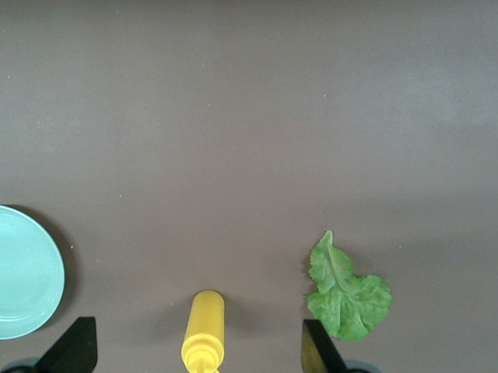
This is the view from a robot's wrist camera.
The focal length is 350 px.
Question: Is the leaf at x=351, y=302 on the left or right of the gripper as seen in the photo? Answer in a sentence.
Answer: Horizontally, the leaf at x=351, y=302 is offset from the gripper to the right.

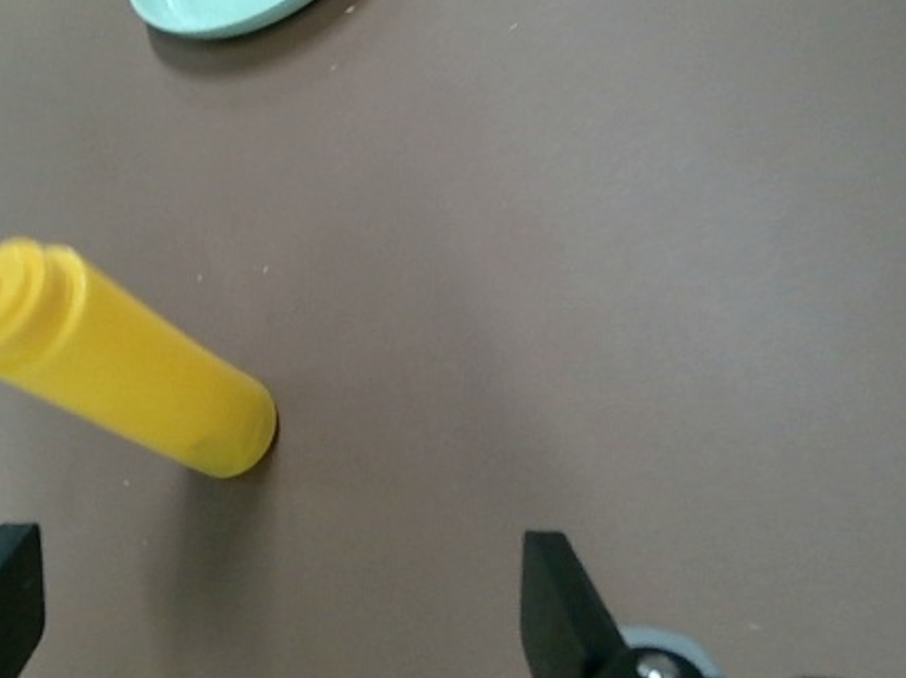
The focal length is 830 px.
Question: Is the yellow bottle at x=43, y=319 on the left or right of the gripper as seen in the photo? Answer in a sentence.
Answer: Horizontally, the yellow bottle at x=43, y=319 is offset from the gripper to the left.

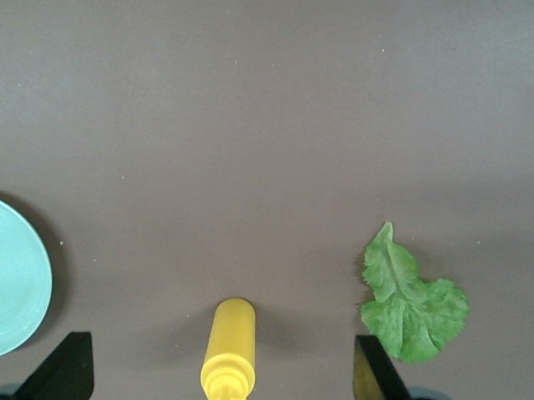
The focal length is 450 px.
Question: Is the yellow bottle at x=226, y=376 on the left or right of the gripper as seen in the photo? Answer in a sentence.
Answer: Horizontally, the yellow bottle at x=226, y=376 is offset from the gripper to the left.

